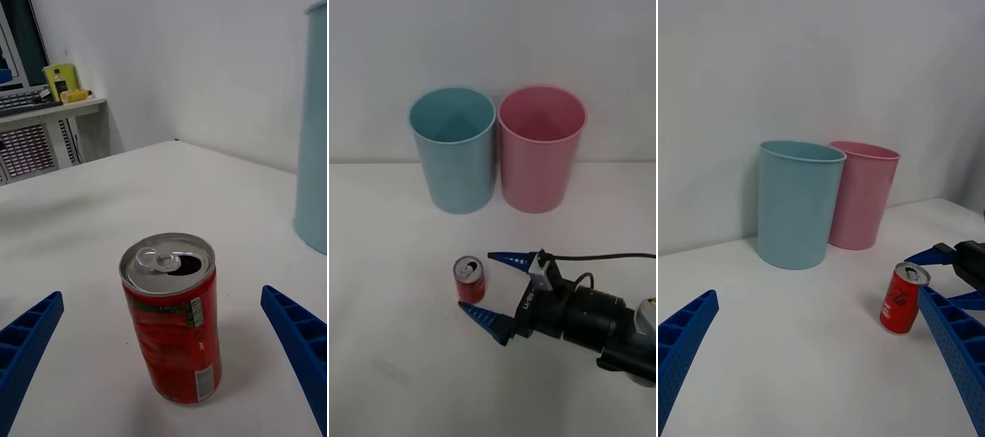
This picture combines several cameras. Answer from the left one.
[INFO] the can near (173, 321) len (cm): 11
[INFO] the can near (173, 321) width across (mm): 47
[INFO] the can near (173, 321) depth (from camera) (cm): 13
